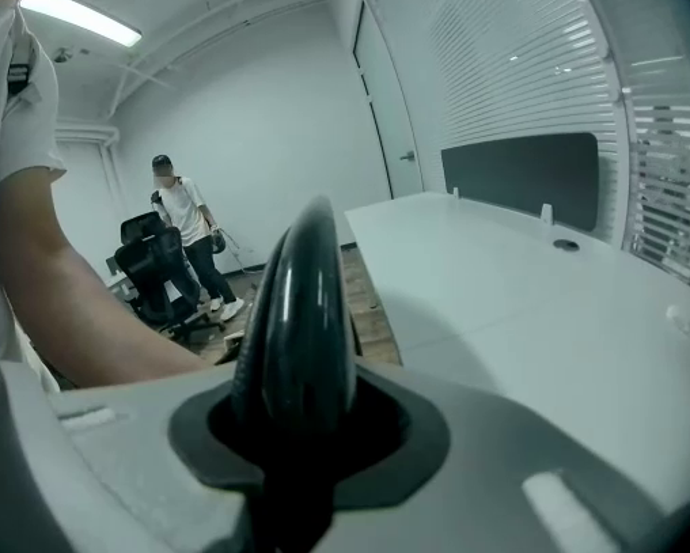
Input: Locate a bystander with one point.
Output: x=184, y=219
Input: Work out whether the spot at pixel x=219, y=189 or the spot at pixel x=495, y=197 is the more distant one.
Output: spot at pixel x=219, y=189
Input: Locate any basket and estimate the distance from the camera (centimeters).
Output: no basket visible
